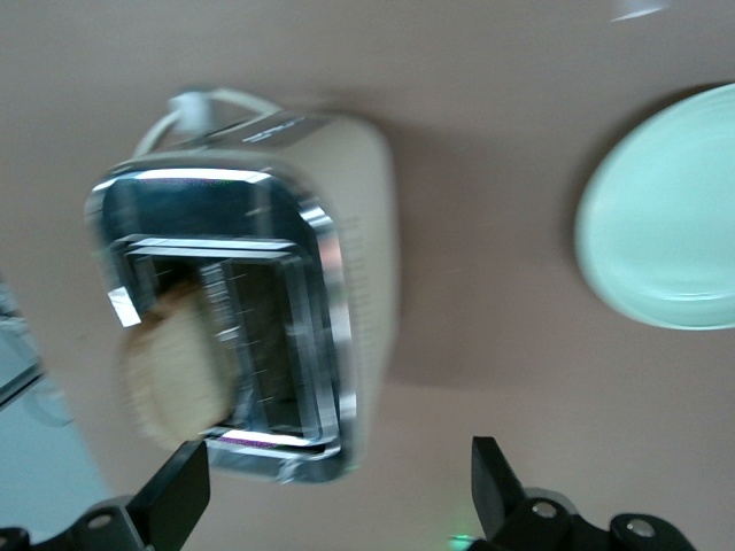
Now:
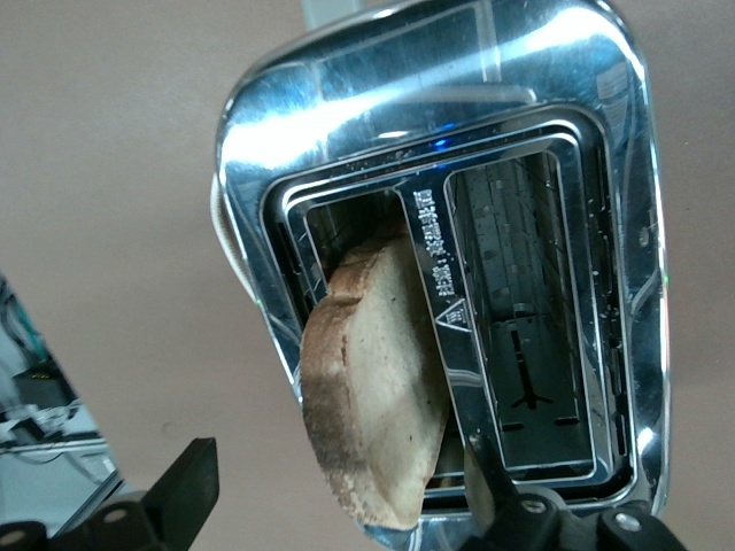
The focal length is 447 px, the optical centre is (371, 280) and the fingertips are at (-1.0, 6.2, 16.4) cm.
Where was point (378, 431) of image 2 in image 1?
[168, 392]
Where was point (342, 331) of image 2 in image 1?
[148, 336]
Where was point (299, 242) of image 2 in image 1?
[139, 270]
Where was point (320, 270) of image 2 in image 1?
[151, 288]
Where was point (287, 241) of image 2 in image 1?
[132, 266]
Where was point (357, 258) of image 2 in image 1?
[179, 286]
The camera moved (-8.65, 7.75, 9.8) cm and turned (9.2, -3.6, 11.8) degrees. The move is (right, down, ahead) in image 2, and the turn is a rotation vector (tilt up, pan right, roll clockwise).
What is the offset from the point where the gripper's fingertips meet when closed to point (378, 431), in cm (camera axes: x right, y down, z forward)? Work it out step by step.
Match in image 1: (168, 392)
Lens distortion: small
With the camera's turn undone = (168, 392) rotated by (-9.2, 3.6, -11.8) degrees = (225, 507)
Parallax in x = 225 − 378 = -153 px
Pixels from centre = 225 − 371 = -146 px
Depth = (focal length × move right − pixels from centre × move ahead) ÷ parallax = (447 × (-8.65) − (-146) × 9.8) ÷ (-153) = (-3866.55 − (-1430.8)) ÷ (-153) = -2435.75 ÷ (-153) = 15.9 cm
Right of the camera = (x − centre x) × depth ÷ focal length = (378 − 371) × 15.9 ÷ 447 = 0.2 cm
Down from the camera = (y − centre y) × depth ÷ focal length = (431 − 280) × 15.9 ÷ 447 = 5.4 cm
Offset = (right, down, depth) − fingertips = (0.2, 5.4, 15.9) − (-1.0, 6.2, 16.4) = (1.2, -0.8, -0.5) cm
Between the fingers? yes
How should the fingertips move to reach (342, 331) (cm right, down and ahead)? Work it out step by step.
Match in image 1: (148, 336)
Lens distortion: small
With the camera's turn undone = (148, 336) rotated by (-9.2, 3.6, -11.8) degrees = (197, 451)
Parallax in x = 197 − 342 = -145 px
Pixels from centre = 197 − 371 = -174 px
Depth = (focal length × move right − pixels from centre × move ahead) ÷ parallax = (447 × (-8.65) − (-174) × 9.8) ÷ (-145) = (-3866.55 − (-1705.2)) ÷ (-145) = -2161.35 ÷ (-145) = 14.9 cm
Right of the camera = (x − centre x) × depth ÷ focal length = (342 − 371) × 14.9 ÷ 447 = -1.0 cm
Down from the camera = (y − centre y) × depth ÷ focal length = (331 − 280) × 14.9 ÷ 447 = 1.7 cm
Offset = (right, down, depth) − fingertips = (-1.0, 1.7, 14.9) − (-1.0, 6.2, 16.4) = (0.0, -4.5, -1.5) cm
Between the fingers? no
